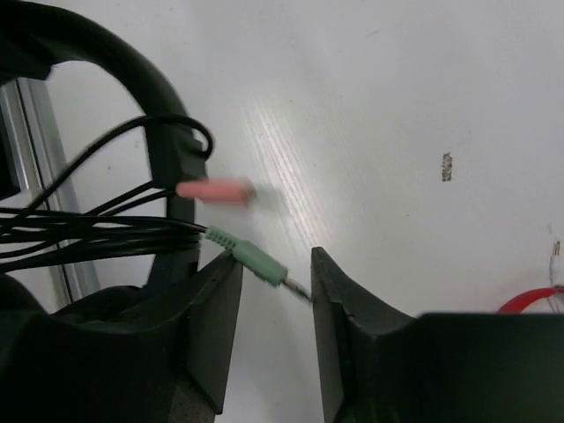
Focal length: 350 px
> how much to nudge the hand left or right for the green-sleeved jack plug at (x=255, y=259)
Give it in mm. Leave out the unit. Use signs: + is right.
-7
